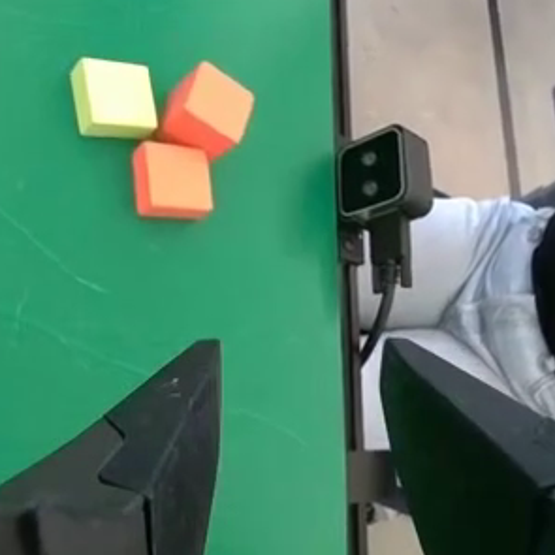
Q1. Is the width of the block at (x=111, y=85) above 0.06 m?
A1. No

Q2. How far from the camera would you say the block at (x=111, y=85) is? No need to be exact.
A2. 25 cm

